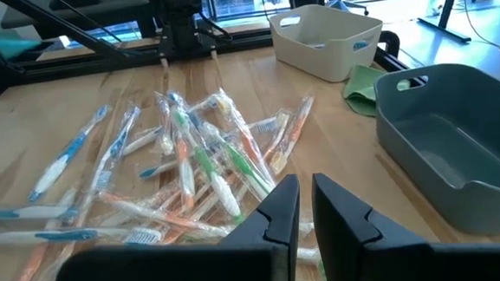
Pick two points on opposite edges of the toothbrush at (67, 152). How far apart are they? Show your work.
Physical size ≈ 17.7 cm
Opposite edges: (29, 201), (106, 105)
Size in the image = √((106 − 29)² + (201 − 105)²) = 123 px
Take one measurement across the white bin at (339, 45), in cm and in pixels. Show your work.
Physical size ≈ 20.2 cm
Opposite edges: (271, 30), (374, 55)
Size in the image = √((374 − 271)² + (55 − 30)²) = 106 px
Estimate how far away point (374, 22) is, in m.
0.52
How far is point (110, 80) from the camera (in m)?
0.56
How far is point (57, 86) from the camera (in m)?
0.55
